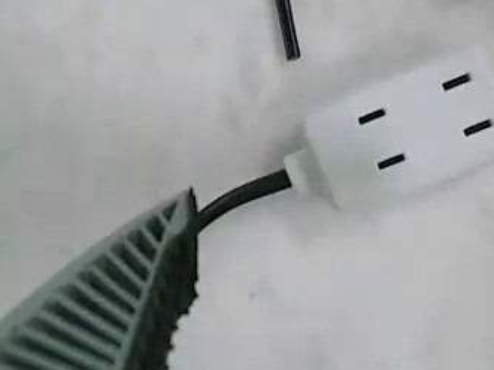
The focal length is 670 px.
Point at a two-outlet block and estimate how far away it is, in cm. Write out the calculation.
Position in the image: (411, 129)
Edges: (378, 81), (419, 192)
Span in pixels = √((419 - 378)² + (192 - 81)²) = 118 px
Physical span ≈ 2.8 cm
Distance = focal length × physical span / span in pixels = 670 × 2.8 / 118 = 15.9 cm
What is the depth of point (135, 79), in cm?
19.4
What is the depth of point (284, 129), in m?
0.185
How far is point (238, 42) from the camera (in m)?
0.190
